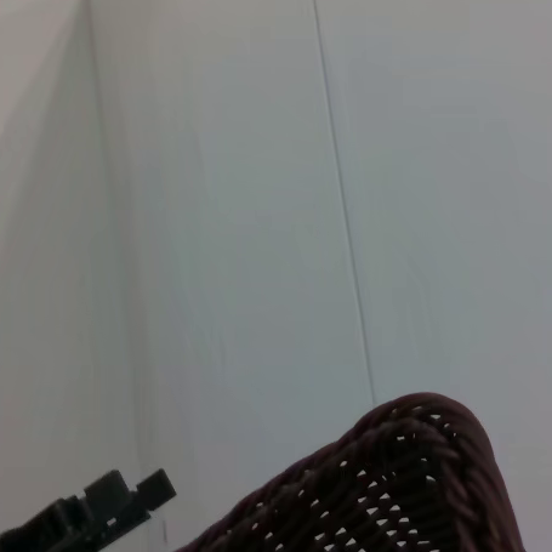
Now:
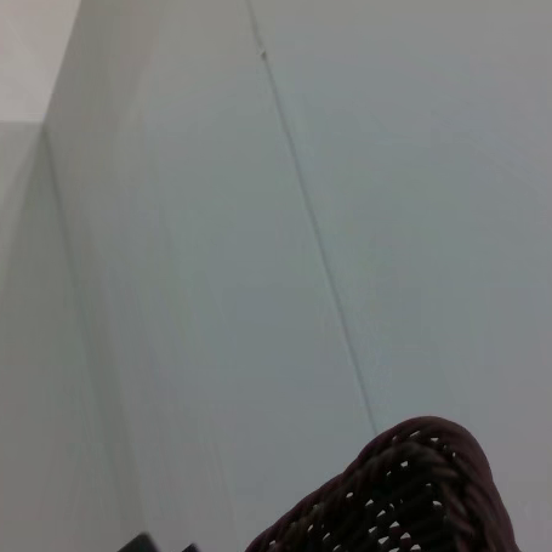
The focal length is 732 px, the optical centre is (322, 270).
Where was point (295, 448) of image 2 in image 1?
[290, 373]
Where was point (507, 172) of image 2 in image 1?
[532, 157]
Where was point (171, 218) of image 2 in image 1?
[194, 120]
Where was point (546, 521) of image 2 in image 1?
[513, 499]
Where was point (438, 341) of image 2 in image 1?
[438, 308]
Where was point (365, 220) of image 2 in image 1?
[383, 170]
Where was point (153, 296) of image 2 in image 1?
[171, 194]
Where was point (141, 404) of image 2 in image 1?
[152, 295]
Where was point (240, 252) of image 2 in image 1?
[258, 172]
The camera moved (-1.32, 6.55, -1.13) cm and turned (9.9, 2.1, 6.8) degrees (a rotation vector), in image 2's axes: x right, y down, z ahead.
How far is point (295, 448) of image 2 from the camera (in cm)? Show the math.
Same point in image 1: (290, 373)
Lens distortion: small
Without the rotation = (290, 373) rotated by (-9.9, -2.1, -6.8) degrees = (282, 512)
Disparity in y = 512 - 448 = 64 px
Pixels from centre = 512 - 270 = 242 px
Depth = (focal length × move down - pixels from centre × move ahead) / disparity = (732 × 6.55 - 242 × (-1.13)) / 64 = (4794.6 - (-273.46)) / 64 = 5068.06 / 64 = 79.2 cm
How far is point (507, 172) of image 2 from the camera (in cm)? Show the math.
Same point in image 1: (532, 157)
Lens distortion: small
Without the rotation = (532, 157) rotated by (-9.9, -2.1, -6.8) degrees = (493, 263)
Disparity in y = 263 - 172 = 91 px
Pixels from centre = 263 - 270 = -7 px
Depth = (focal length × move down - pixels from centre × move ahead) / disparity = (732 × 6.55 - (-7) × (-1.13)) / 91 = (4794.6 - 7.91) / 91 = 4786.69 / 91 = 52.6 cm
